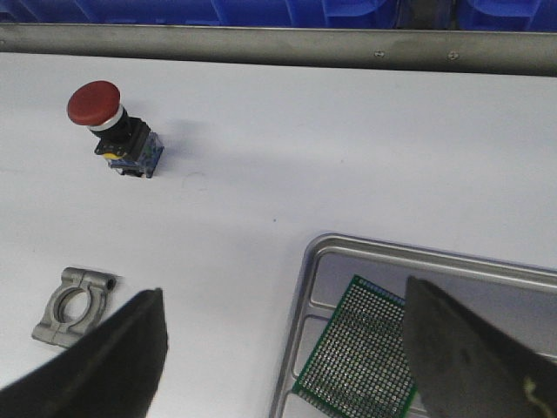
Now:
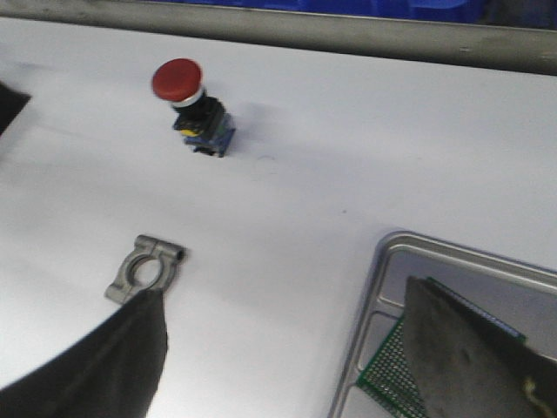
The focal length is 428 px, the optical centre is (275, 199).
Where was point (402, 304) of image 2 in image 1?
[333, 305]
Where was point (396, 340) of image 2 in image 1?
[328, 341]
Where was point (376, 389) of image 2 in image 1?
[311, 393]
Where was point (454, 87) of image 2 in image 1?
[372, 90]
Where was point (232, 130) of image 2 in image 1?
[160, 149]
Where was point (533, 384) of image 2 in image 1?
on the gripper
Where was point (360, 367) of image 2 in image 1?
[296, 373]
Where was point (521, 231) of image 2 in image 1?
[439, 223]
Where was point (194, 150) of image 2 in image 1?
[121, 173]
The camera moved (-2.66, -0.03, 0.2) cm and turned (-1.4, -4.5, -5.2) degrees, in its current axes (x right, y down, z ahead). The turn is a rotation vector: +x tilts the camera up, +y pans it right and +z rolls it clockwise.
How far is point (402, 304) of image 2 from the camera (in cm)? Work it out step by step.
Match in image 1: (333, 305)
Lens distortion: small
With the camera's turn undone = (333, 305) rotated by (1.4, 4.5, 5.2) degrees = (358, 302)
Disparity in x = 358 - 402 = -44 px
Pixels from centre = 358 - 275 = 83 px
Depth = (focal length * move right - pixels from centre * move ahead) / disparity = (428 * (-2.66) - 83 * 0.2) / (-44) = (-1138.48 - 16.6) / (-44) = -1155.08 / (-44) = 26.3 cm
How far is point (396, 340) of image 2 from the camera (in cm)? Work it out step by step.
Match in image 1: (328, 341)
Lens distortion: small
With the camera's turn undone = (328, 341) rotated by (1.4, 4.5, 5.2) degrees = (349, 337)
Disparity in x = 349 - 396 = -47 px
Pixels from centre = 349 - 275 = 74 px
Depth = (focal length * move right - pixels from centre * move ahead) / disparity = (428 * (-2.66) - 74 * 0.2) / (-47) = (-1138.48 - 14.8) / (-47) = -1153.28 / (-47) = 24.5 cm
